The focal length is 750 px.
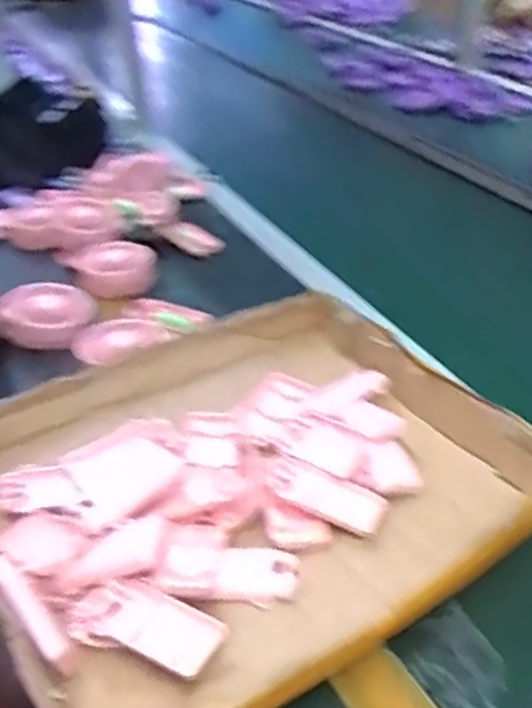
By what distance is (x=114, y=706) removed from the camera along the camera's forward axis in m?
0.494

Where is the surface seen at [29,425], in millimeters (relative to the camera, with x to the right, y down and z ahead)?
(-221, 68, 710)

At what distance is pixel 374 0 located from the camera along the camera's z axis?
8.739 feet

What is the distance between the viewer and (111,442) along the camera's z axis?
2.233 feet

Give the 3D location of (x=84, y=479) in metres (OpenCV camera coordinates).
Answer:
(-0.160, 0.111, 0.666)

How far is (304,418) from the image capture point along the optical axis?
0.695 metres

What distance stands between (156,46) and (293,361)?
1.252 m

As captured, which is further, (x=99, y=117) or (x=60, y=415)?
(x=99, y=117)

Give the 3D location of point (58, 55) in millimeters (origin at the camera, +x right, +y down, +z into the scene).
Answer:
(-678, -979, 2510)

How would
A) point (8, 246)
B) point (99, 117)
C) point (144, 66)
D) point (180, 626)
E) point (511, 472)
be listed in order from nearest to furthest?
point (180, 626) < point (511, 472) < point (8, 246) < point (99, 117) < point (144, 66)

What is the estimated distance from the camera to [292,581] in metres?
0.551

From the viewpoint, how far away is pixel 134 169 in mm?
1233

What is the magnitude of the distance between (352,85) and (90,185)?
959 mm

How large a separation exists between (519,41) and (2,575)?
2.010 m

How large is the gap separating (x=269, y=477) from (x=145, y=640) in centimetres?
17.4

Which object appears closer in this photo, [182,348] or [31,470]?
[31,470]

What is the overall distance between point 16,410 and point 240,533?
0.254 meters

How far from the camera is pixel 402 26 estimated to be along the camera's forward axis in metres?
2.528

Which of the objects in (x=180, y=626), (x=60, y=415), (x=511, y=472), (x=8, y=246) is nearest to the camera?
(x=180, y=626)

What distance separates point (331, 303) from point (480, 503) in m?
0.269

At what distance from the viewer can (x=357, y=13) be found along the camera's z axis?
104.83 inches

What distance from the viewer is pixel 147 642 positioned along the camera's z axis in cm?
49.6

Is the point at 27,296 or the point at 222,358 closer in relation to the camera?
the point at 222,358
